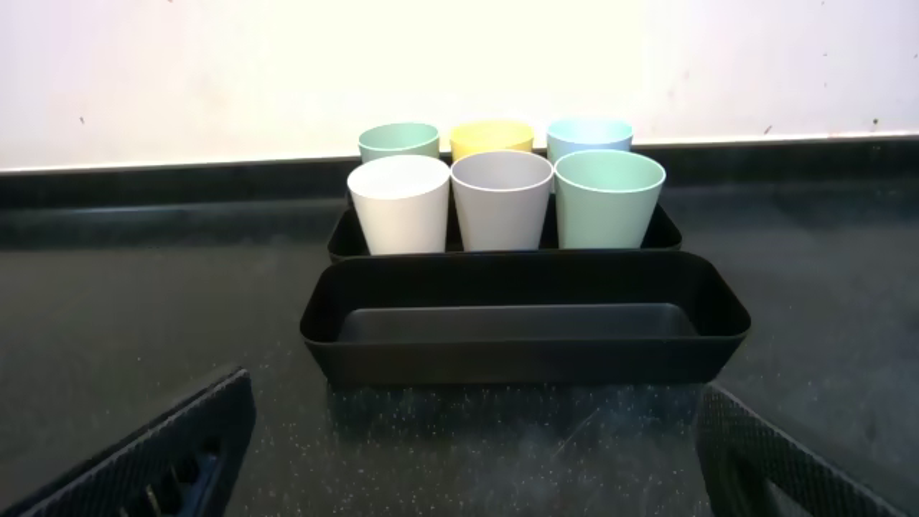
For the mint cup at x=589, y=210, the width is 65 millimetres.
The camera sees the mint cup at x=589, y=210 at a depth of 312 millimetres.
End to end, the black tray at x=560, y=316 spans about 258 millimetres.
